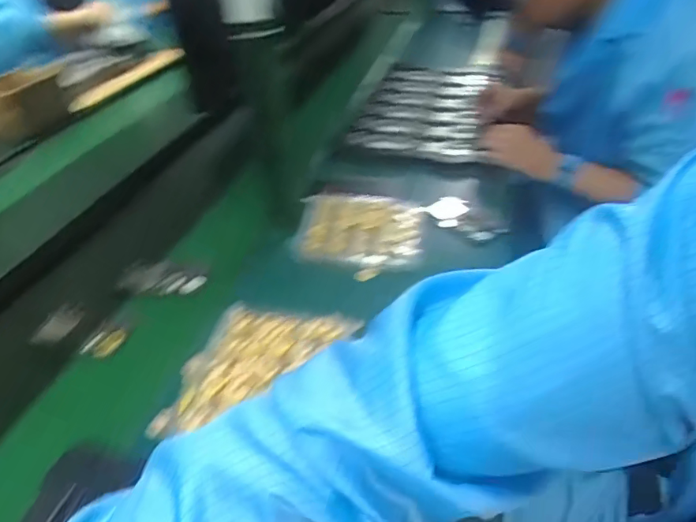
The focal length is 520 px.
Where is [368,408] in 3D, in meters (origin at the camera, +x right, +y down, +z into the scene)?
(0.010, 0.070, 0.245)

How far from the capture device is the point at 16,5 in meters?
1.37

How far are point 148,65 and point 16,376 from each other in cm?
86.3

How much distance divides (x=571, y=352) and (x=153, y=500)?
0.21 meters

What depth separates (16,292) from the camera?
0.96m

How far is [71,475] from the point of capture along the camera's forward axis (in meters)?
0.47

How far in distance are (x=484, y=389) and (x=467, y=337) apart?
2.5 cm

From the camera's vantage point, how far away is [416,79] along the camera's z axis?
129.2 cm

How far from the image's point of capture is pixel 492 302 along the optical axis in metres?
0.25

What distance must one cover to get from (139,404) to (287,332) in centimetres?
27.1

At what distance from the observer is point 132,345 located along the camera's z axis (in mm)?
661

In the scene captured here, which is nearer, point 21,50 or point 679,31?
point 679,31

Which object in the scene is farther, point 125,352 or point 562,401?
point 125,352

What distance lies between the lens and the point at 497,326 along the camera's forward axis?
0.24 metres

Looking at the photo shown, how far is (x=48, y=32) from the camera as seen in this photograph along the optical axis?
136.4 centimetres

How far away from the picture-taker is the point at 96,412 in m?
0.66

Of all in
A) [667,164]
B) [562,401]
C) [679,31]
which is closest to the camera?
[562,401]

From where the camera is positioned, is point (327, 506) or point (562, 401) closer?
point (562, 401)

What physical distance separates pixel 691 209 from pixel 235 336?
438 mm

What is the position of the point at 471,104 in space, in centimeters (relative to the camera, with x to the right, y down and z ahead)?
(27.6, -35.0, 115.2)

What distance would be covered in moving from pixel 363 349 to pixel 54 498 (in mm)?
370

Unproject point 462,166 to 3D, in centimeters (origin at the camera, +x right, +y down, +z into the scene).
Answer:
(20.3, -16.8, 91.8)

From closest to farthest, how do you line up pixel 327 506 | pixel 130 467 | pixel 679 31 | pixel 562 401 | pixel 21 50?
pixel 562 401, pixel 327 506, pixel 130 467, pixel 679 31, pixel 21 50
